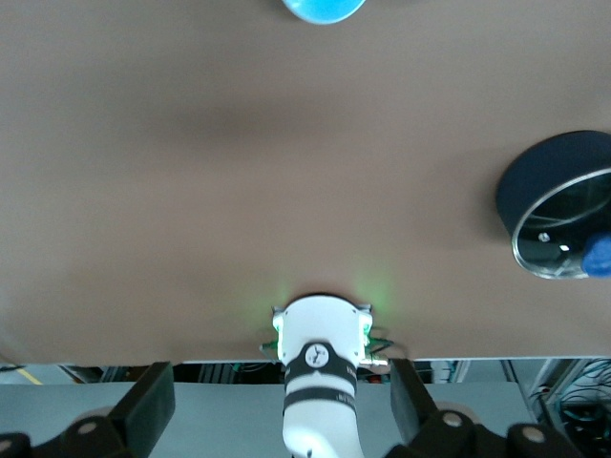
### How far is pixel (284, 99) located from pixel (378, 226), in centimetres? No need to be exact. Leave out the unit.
23

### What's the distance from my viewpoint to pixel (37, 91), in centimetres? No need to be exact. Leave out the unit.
43

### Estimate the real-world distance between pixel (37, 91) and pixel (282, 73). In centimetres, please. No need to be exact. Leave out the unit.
29

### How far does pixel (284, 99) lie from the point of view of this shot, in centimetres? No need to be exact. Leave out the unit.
43

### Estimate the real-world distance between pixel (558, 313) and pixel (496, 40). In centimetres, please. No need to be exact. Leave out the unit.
54

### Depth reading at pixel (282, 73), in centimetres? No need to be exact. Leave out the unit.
41

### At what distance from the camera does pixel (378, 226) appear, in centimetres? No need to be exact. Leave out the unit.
55

